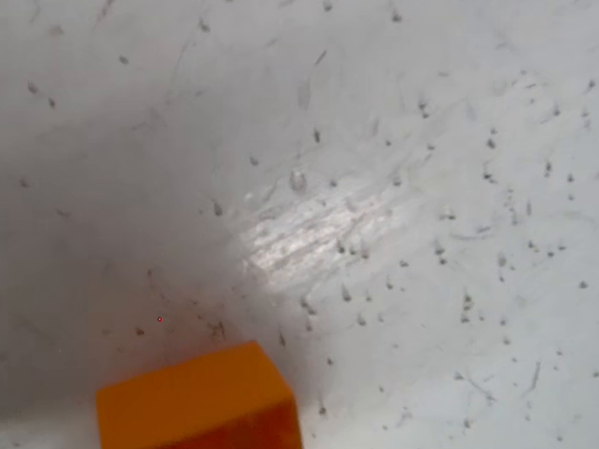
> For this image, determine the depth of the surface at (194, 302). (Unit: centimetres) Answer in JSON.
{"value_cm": 10.8}
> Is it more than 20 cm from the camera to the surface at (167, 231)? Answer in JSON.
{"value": false}
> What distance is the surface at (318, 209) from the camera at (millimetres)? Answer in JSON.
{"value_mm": 114}
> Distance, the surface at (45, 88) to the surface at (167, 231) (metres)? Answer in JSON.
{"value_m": 0.032}
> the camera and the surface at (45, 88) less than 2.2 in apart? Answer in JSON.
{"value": false}
